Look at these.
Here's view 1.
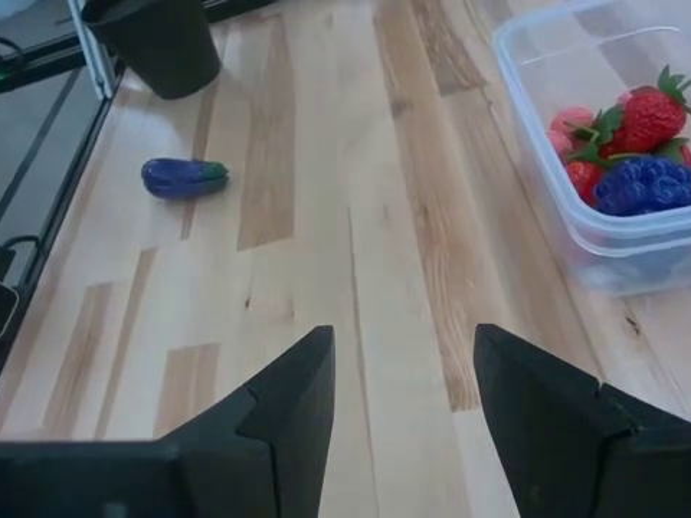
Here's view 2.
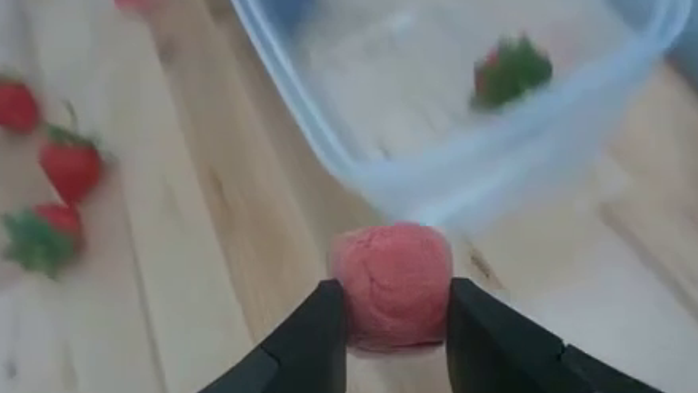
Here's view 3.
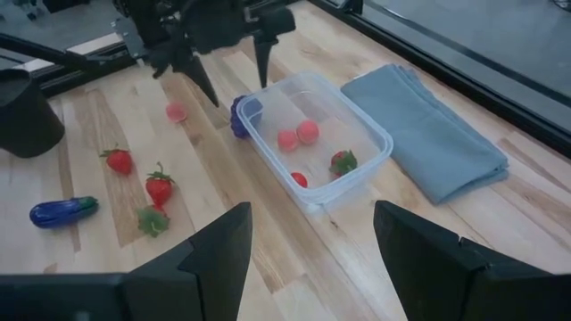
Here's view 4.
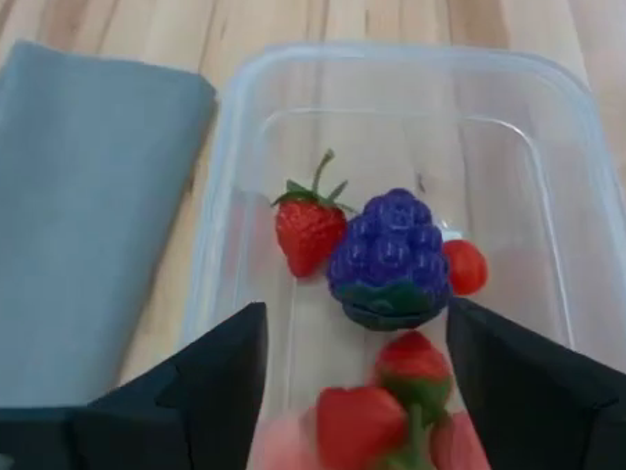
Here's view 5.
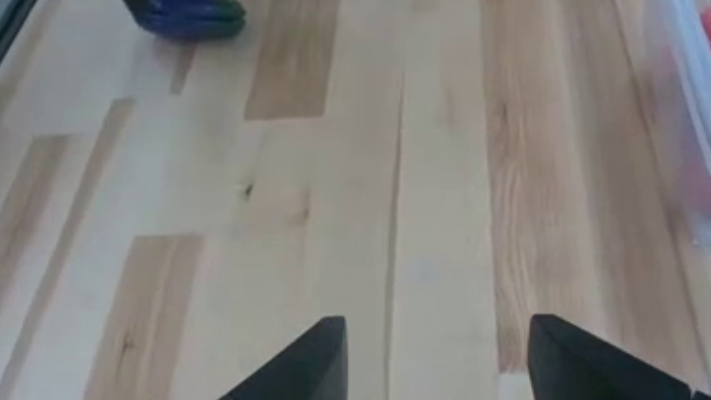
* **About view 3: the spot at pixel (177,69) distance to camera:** 35.9 cm.
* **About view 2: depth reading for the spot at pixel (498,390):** 7.4 cm.
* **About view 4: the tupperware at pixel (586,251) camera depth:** 21.7 cm.
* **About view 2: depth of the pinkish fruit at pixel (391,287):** 10.1 cm.
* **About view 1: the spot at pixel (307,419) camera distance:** 7.5 cm.
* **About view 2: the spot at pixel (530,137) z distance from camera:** 15.0 cm.
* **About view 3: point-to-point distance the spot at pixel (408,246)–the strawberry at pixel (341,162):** 28.4 cm.
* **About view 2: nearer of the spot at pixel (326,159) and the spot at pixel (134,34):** The spot at pixel (326,159).
